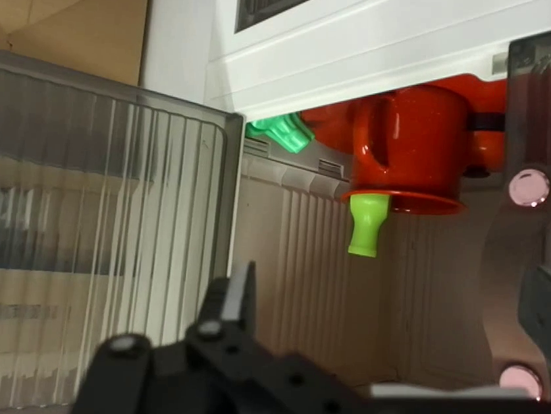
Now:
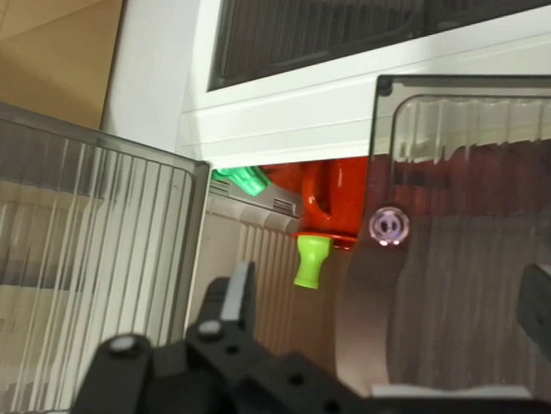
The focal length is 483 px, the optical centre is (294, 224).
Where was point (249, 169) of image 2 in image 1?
[288, 120]
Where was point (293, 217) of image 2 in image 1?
[341, 181]
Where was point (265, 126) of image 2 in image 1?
[305, 58]
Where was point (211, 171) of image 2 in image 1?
[245, 125]
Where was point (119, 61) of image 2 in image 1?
[151, 38]
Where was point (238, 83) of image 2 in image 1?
[270, 16]
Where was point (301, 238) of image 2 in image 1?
[354, 198]
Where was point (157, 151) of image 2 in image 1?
[181, 103]
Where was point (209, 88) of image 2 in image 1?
[237, 28]
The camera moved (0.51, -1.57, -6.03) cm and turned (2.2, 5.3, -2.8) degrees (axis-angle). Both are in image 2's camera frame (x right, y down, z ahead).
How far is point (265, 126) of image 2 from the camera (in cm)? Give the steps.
Match in image 1: (305, 58)
Lens distortion: small
With the camera's turn undone = (305, 58) rotated by (-2.2, -5.3, 2.8) degrees = (268, 78)
Shift in y = 78 − 126 = -48 px
Pixels from centre = 78 − 224 = -146 px
Depth = (focal length × move down − pixels from centre × move ahead) / shift = (483 × (-1.57) − (-146) × (-6.03)) / (-48) = (-758.31 − 880.38) / (-48) = -1638.69 / (-48) = 34.1 cm
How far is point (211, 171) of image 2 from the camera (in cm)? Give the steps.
Match in image 1: (245, 125)
Lens distortion: small
With the camera's turn undone = (245, 125) rotated by (-2.2, -5.3, 2.8) degrees = (204, 140)
Shift in y = 140 − 171 = -31 px
Pixels from centre = 140 − 224 = -84 px
Depth = (focal length × move down − pixels from centre × move ahead) / shift = (483 × (-1.57) − (-84) × (-6.03)) / (-31) = (-758.31 − 506.52) / (-31) = -1264.83 / (-31) = 40.8 cm
